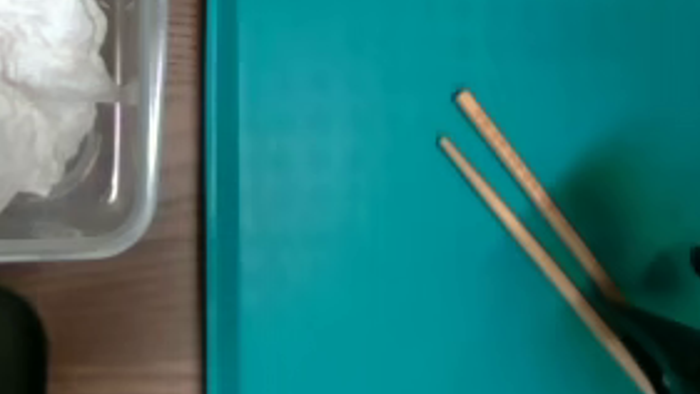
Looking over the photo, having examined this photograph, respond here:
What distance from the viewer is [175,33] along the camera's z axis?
362mm

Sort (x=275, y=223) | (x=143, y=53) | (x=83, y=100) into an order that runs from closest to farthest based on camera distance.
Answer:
(x=83, y=100) → (x=143, y=53) → (x=275, y=223)

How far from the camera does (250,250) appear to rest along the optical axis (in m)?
0.372

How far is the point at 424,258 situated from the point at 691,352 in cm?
11.8

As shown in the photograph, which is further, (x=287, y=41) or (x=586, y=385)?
(x=586, y=385)

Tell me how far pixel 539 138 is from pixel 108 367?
0.233 meters

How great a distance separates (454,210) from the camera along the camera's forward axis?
400mm

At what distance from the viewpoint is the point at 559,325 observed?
0.416 metres

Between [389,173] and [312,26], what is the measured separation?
79 mm

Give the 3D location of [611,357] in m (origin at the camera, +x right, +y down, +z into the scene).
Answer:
(0.127, 0.079, 0.425)

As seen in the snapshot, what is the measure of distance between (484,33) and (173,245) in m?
0.182

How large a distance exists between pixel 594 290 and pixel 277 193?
0.166 m

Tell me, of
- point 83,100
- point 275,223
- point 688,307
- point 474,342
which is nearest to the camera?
point 83,100

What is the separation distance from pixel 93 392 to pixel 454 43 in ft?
0.772

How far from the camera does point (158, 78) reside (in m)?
0.350

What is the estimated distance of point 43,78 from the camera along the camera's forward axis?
0.313 m

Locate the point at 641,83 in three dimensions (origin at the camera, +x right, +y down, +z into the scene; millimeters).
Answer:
(145, -58, 429)

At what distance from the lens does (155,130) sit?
13.81 inches

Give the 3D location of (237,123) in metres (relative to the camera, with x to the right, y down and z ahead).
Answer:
(-0.052, -0.034, 0.369)

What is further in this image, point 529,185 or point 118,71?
point 529,185

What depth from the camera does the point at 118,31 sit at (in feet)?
1.141

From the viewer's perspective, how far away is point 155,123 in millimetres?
350
